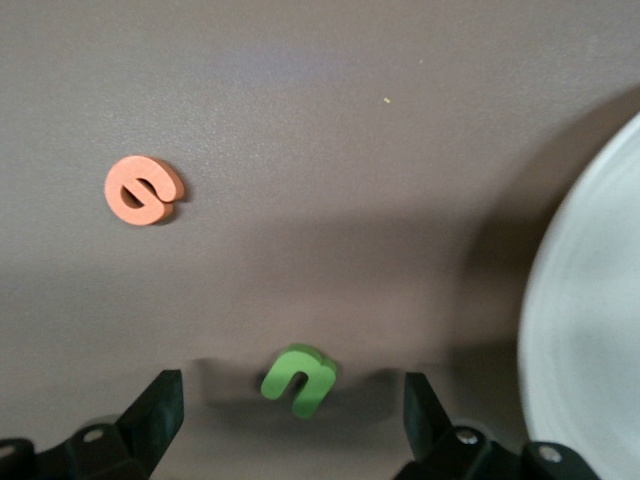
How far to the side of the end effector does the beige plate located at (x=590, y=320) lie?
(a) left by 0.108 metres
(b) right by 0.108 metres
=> b
